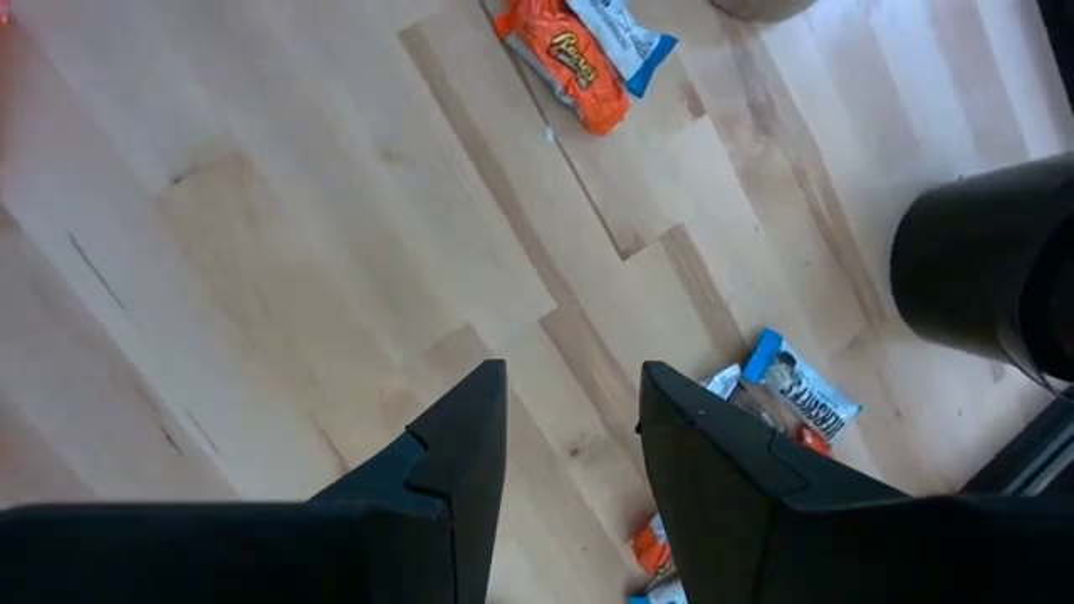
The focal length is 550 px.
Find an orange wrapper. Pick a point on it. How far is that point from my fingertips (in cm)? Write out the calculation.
Where the fingertips would meet: at (586, 391), depth ≈ 10.9 cm
Orange wrapper: at (542, 31), depth ≈ 26.0 cm
Ahead = object depth - fingertip depth = 26.0 - 10.9 = 15.1 cm
Right of the fingertips ≈ -0.6 cm
Down from the fingertips ≈ -14.6 cm
Straight-line distance = √(ahead² + right² + down²) = √(15.1² + (-0.6)² + (-14.6)²) = 21.0 cm
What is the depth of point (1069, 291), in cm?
25.7
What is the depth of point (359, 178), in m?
0.26
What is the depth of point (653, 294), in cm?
30.4
